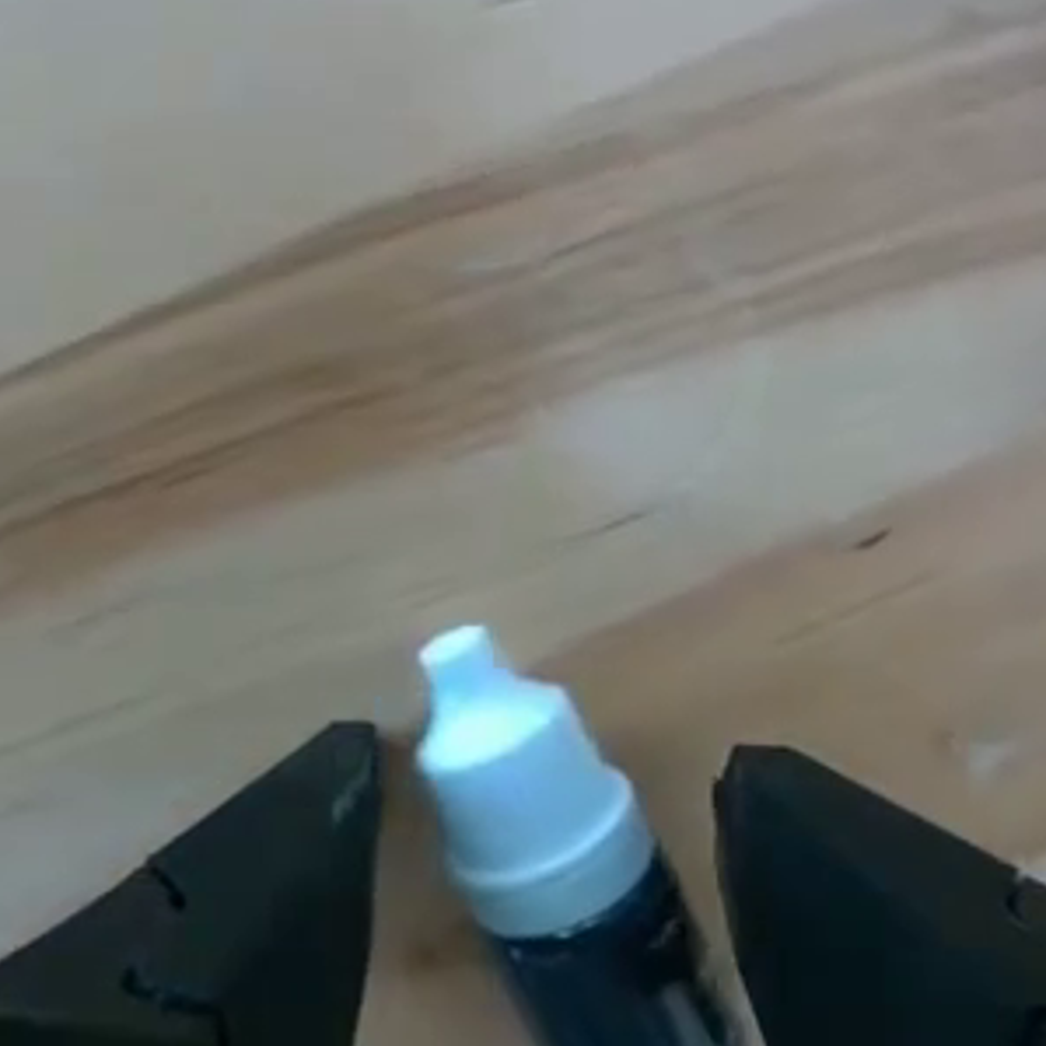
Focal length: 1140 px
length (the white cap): 1.1 inches.
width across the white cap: 0.6 inches.
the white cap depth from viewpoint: 3.8 inches.
